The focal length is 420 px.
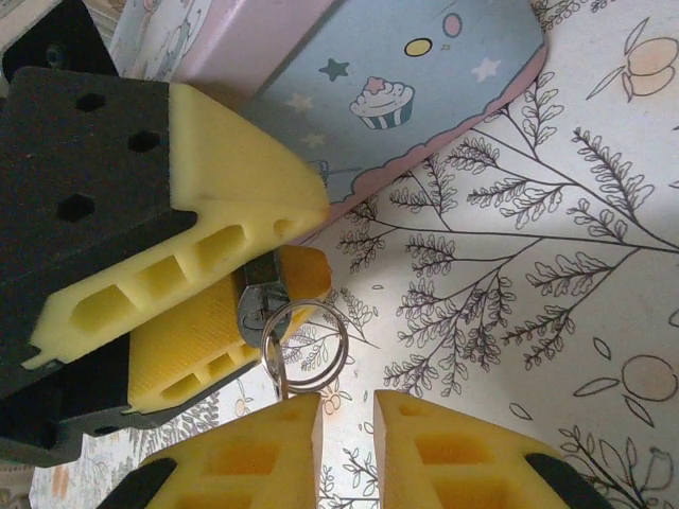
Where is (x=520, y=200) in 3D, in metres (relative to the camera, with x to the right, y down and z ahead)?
(0.046, -0.014, 0.108)

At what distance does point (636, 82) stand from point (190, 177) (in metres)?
0.098

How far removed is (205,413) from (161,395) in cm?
12.0

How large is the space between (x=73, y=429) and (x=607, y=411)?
0.126m

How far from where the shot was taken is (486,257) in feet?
0.367

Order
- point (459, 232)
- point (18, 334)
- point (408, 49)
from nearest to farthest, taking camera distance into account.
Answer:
point (18, 334)
point (408, 49)
point (459, 232)

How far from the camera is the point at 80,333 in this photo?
72 millimetres

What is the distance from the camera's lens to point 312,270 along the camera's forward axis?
0.375 ft

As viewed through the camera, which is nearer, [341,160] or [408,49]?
[408,49]

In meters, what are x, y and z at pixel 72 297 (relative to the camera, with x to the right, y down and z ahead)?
(-0.044, 0.007, 0.066)

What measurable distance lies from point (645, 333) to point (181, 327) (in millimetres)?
104

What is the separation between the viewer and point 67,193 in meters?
0.068

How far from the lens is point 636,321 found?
0.084 meters

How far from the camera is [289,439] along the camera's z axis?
7.0cm

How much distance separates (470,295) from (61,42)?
0.469 ft

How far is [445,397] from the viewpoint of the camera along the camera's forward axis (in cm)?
11.3

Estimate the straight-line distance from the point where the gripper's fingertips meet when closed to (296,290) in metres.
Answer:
0.034

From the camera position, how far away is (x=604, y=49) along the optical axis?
9.9 cm

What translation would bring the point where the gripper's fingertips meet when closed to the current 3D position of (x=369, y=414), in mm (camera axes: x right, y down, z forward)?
(7, 15, 38)

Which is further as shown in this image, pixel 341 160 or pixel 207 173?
pixel 341 160

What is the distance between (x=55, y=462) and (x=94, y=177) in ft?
0.267

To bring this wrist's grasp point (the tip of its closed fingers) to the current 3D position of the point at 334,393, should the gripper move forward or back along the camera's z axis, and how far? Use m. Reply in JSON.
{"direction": "forward", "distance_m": 0.052}

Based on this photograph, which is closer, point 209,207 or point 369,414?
point 209,207

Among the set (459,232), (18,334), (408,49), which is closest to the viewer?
(18,334)

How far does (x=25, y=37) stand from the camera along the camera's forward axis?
11.5cm

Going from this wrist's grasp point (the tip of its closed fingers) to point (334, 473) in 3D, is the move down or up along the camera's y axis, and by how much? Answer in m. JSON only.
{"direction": "down", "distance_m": 0.038}

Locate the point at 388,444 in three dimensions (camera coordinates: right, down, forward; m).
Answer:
(0.008, 0.032, 0.068)
